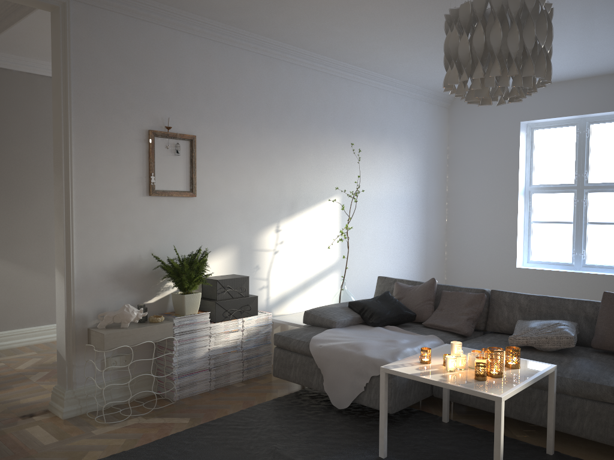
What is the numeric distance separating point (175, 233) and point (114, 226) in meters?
0.49

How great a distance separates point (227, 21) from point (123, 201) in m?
1.60

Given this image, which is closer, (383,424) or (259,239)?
(383,424)

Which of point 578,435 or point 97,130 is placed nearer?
point 578,435

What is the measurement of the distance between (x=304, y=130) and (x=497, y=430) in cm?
326

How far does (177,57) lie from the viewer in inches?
155

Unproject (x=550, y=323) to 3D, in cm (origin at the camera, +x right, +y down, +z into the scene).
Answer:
(162, 57, 355)

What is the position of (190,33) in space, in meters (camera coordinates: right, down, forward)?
(-0.87, -1.54, 4.00)

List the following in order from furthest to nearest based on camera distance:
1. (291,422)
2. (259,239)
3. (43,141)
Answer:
(43,141)
(259,239)
(291,422)

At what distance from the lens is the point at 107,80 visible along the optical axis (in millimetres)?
3555

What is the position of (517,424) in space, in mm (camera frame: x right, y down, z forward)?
(1331, 1179, 3366)

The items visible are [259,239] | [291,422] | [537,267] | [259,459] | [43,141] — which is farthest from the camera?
[537,267]

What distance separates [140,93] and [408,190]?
348cm

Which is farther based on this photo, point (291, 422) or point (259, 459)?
point (291, 422)

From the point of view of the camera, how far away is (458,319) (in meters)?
4.07

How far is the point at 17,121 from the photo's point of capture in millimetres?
5118

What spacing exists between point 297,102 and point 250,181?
926mm

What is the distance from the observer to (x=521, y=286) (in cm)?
626

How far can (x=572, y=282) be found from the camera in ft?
19.3

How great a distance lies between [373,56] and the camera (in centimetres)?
496

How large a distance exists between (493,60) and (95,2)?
2.79 meters

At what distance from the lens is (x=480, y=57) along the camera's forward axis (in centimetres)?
171

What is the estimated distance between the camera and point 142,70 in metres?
3.73
